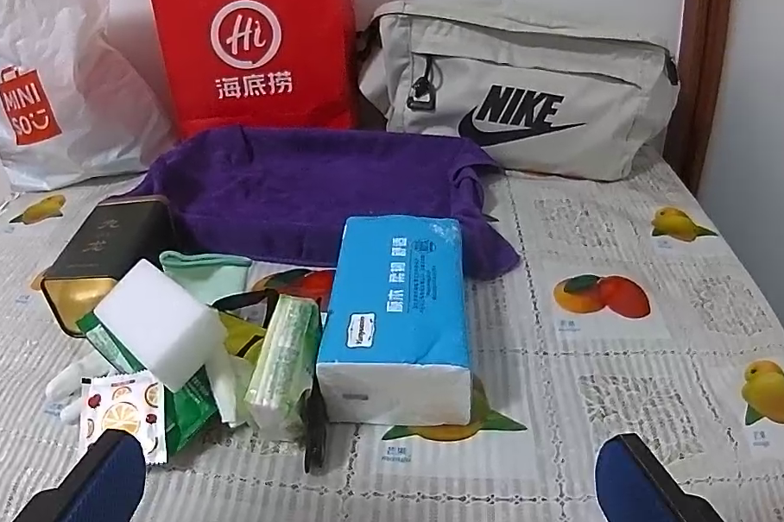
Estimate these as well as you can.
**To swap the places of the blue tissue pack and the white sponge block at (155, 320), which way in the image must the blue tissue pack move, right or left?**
left

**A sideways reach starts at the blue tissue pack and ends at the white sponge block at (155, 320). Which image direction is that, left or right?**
left

